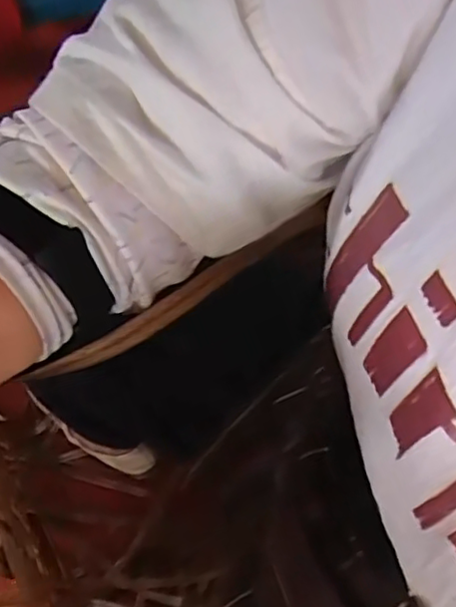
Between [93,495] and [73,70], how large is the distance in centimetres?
68.6

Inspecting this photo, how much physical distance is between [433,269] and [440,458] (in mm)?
63

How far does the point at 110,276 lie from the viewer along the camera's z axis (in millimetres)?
277

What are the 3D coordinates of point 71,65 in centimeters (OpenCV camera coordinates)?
(-7.0, -10.6, 27.7)

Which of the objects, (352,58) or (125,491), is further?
(125,491)

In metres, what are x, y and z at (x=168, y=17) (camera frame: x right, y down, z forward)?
(-0.025, -0.118, 0.260)

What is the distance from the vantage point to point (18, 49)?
27.34 inches

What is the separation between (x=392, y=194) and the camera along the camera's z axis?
0.779 ft

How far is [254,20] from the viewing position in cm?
23.5

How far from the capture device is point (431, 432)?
21.0cm

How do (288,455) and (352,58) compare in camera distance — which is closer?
(352,58)

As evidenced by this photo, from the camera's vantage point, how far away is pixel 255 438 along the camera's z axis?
18.38 inches

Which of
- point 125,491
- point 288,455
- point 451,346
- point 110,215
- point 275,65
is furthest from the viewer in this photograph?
point 125,491

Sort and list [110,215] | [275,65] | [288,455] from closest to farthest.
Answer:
1. [275,65]
2. [110,215]
3. [288,455]

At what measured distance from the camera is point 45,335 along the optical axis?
0.26 metres

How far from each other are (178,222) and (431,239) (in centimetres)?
11.4

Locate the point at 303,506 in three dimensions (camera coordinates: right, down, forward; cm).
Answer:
(4.3, 11.5, 35.8)

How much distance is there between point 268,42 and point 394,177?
0.223 ft

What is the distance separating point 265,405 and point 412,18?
1.002ft

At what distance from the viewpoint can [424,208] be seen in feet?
0.73

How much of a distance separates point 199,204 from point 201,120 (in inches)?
1.46

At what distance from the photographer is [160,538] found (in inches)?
31.93
